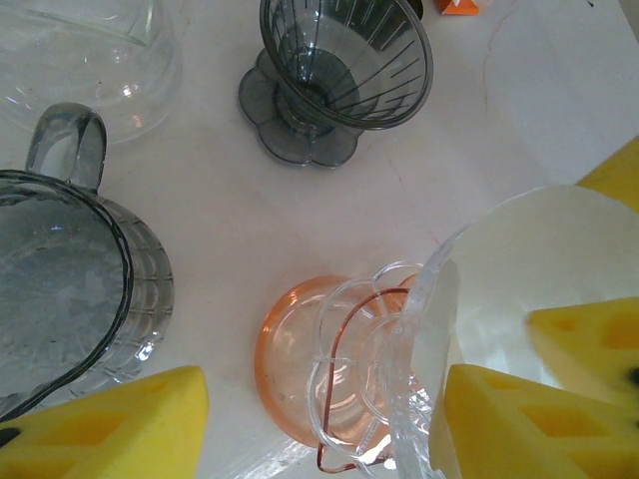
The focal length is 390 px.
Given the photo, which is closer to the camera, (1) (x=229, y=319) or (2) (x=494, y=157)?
(1) (x=229, y=319)

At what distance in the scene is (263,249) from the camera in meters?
0.256

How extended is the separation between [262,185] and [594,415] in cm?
22.6

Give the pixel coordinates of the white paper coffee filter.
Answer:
[529, 250]

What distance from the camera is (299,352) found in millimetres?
251

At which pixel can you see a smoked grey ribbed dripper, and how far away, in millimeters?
(339, 70), 270 millimeters

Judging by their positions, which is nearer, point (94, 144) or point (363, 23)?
point (94, 144)

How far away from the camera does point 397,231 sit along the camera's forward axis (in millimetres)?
300

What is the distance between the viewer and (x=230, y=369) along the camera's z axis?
0.234 m

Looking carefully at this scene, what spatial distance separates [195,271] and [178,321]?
31mm

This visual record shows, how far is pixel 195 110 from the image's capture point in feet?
0.845

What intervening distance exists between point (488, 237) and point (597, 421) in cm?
6.1

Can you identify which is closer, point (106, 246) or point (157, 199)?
point (106, 246)

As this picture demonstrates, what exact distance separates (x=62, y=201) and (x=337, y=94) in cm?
18.8

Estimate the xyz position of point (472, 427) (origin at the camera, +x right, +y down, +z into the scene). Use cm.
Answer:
(3.1, 3.8, 7.9)

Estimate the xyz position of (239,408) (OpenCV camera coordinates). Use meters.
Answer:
(-0.048, 0.100, 0.231)

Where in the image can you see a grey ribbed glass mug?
(70, 289)

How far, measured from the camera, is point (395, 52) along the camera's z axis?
24.6 centimetres

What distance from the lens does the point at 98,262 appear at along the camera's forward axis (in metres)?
0.215

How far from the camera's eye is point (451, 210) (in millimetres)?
325
